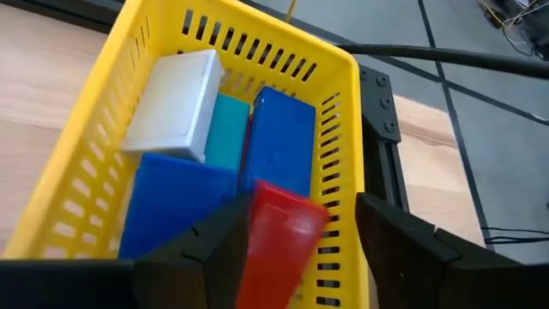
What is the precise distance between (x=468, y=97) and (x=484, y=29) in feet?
3.535

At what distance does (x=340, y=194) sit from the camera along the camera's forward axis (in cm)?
13.8

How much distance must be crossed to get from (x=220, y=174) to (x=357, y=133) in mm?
74

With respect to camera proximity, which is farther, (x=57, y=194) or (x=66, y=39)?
(x=66, y=39)

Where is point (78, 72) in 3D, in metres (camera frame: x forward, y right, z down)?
(0.150, -0.107, -0.046)

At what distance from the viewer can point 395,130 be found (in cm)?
20.8

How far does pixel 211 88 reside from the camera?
0.138 m

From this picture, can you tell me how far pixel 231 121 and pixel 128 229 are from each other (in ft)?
0.246

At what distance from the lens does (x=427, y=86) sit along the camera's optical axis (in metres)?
1.766

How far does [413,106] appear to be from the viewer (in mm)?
274

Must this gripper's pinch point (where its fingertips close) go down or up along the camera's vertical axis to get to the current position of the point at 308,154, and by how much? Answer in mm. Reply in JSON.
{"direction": "up", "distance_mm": 21}

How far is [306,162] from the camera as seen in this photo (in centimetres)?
14.9

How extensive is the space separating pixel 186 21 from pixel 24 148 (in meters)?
0.098

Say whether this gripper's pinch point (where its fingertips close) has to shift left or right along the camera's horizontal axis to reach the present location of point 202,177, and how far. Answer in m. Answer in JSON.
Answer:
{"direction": "left", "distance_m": 0.038}

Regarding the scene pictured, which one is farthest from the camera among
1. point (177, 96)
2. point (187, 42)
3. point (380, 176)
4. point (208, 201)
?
point (380, 176)

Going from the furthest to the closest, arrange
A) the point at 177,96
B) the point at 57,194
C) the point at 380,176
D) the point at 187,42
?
the point at 380,176, the point at 187,42, the point at 177,96, the point at 57,194

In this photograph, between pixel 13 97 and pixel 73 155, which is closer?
pixel 73 155

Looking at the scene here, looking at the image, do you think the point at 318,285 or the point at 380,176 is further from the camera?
the point at 380,176

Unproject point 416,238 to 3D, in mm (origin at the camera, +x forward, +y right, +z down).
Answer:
(68, 34, 20)

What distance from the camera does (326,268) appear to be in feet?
0.434

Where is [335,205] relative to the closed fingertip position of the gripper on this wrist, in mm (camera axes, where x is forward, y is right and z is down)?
(33, 19, 6)

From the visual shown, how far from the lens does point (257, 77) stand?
16.8cm

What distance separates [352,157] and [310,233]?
43mm

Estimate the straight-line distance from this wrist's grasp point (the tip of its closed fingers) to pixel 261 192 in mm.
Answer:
18

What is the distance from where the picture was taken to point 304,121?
0.518ft

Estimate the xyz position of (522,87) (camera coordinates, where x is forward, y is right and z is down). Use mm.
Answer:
(2401, 2123, -610)

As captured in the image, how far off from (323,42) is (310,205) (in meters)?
0.091
